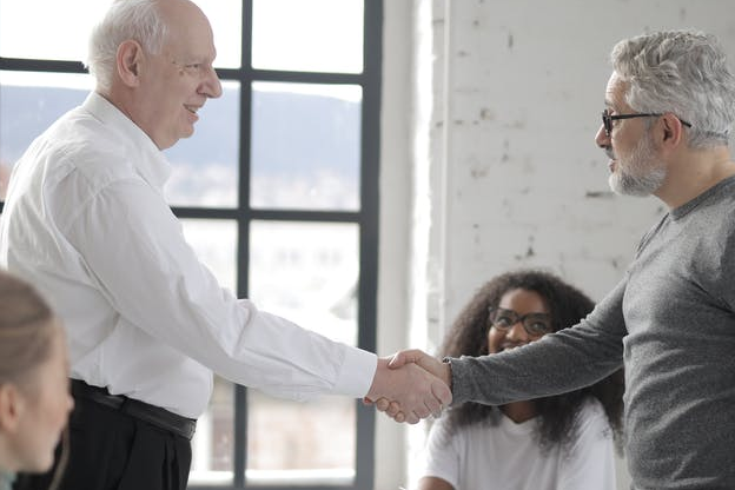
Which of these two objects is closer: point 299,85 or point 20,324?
point 20,324

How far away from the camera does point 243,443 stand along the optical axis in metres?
3.90

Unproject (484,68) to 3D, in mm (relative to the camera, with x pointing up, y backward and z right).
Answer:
(470, -3632, 314)

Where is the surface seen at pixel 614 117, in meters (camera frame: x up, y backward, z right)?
(0.23, -2.39, 0.44)

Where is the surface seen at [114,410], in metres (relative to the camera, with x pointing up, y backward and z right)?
(-0.29, -2.38, -0.44)

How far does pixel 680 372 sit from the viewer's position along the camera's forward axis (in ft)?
7.17

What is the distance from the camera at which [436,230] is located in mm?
3653

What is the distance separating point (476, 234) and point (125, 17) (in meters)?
1.29

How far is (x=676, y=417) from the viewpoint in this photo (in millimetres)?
2178

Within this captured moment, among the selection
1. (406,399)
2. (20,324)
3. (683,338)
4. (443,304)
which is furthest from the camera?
(443,304)

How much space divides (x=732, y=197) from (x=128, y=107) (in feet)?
3.81

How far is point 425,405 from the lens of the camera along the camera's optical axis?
2742mm

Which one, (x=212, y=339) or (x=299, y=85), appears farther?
(x=299, y=85)

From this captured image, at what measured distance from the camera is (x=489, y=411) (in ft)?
9.77

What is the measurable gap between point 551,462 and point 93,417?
1.03 meters

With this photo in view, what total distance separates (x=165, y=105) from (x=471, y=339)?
1.03 m

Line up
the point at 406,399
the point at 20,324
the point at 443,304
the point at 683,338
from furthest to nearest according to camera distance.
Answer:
1. the point at 443,304
2. the point at 406,399
3. the point at 683,338
4. the point at 20,324

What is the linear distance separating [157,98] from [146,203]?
288 millimetres

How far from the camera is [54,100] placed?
3822 mm

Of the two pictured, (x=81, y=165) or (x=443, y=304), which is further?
(x=443, y=304)

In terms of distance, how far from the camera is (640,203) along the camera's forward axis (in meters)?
3.67

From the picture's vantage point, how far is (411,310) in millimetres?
3865

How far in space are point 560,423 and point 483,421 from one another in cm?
17
